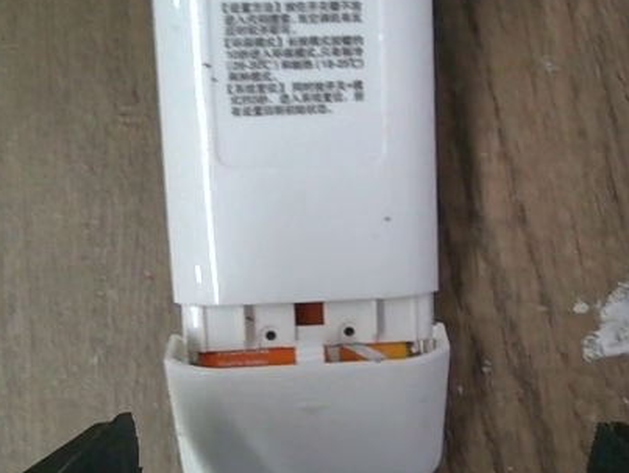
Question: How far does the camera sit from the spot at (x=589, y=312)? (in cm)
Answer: approx. 13.9 centimetres

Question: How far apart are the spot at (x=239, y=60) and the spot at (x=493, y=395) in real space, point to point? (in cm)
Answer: approx. 9.2 centimetres

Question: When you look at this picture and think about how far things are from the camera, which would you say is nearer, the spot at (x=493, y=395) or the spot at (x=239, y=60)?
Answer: the spot at (x=239, y=60)

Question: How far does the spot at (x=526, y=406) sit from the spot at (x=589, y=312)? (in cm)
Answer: approx. 2.7 centimetres

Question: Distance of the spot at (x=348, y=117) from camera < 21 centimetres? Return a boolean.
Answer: true

